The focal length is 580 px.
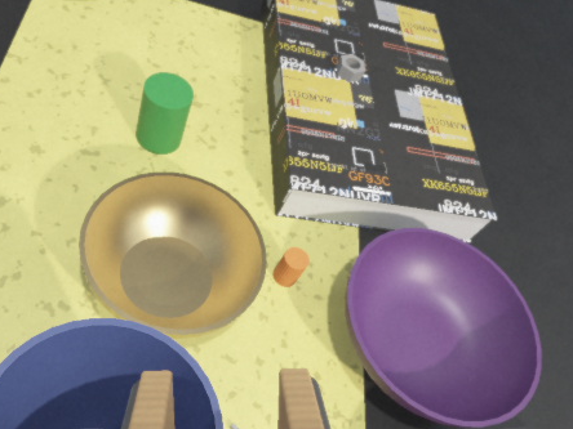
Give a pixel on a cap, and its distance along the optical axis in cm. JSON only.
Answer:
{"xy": [291, 267], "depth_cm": 35.7}

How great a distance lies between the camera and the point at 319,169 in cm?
39.9

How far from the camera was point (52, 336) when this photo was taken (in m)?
0.204

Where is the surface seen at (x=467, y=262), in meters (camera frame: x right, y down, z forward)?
(0.122, 0.033, 0.400)

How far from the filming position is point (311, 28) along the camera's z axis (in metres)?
0.485

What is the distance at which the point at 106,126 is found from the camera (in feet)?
1.315

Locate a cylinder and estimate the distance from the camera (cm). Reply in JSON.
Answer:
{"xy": [163, 112], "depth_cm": 37.0}

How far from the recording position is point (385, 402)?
0.354 m

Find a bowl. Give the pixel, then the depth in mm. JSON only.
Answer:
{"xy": [172, 254], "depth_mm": 357}

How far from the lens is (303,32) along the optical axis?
1.570ft

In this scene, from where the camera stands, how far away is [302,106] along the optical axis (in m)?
0.429

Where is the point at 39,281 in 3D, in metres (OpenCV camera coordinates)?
(-0.141, 0.038, 0.322)

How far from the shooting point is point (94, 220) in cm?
32.2
